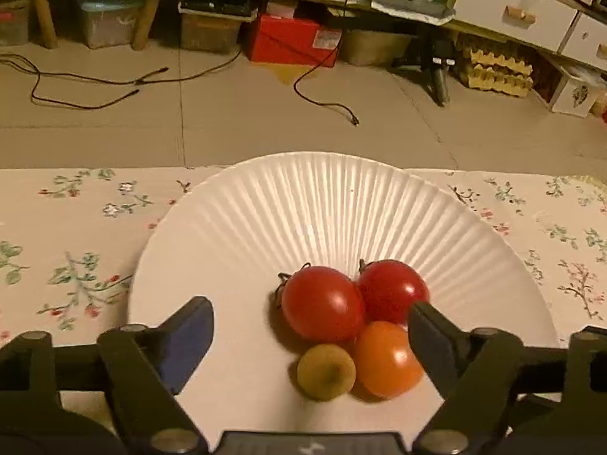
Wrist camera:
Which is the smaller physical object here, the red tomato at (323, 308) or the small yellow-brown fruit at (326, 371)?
small yellow-brown fruit
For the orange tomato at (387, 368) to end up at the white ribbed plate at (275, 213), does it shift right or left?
left
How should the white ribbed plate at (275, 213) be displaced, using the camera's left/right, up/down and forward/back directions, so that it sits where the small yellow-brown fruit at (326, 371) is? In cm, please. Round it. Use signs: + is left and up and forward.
(-3, -7, -5)
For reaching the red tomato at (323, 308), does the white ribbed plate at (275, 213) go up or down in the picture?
down
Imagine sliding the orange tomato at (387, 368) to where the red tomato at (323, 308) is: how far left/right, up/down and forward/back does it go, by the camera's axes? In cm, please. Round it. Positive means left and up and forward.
(3, 3, 0)
